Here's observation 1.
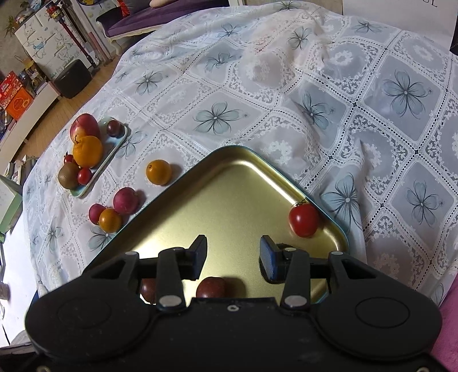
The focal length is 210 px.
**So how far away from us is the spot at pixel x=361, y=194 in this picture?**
24.9 cm.

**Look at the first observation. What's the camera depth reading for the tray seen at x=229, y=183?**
27.6 cm.

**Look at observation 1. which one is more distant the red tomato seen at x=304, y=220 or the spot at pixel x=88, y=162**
The spot at pixel x=88, y=162.

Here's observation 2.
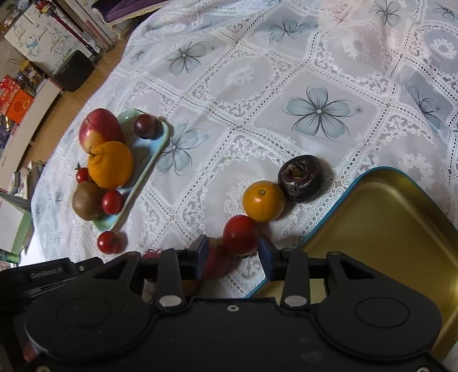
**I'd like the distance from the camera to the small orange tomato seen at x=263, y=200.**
17.5 cm.

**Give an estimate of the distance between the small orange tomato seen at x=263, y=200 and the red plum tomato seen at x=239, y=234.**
3.5 cm.

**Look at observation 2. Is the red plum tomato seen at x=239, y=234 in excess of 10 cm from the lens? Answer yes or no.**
Yes.

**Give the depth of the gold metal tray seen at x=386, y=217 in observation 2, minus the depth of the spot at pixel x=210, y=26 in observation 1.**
-30.8 cm.

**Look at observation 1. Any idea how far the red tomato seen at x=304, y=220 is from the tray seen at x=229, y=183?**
10.8 cm.

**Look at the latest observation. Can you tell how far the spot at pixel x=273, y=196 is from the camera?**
17.5 cm.

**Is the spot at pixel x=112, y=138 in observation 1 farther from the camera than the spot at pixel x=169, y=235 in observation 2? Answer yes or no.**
Yes.

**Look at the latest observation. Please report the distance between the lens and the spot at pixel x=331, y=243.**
17.1 cm.

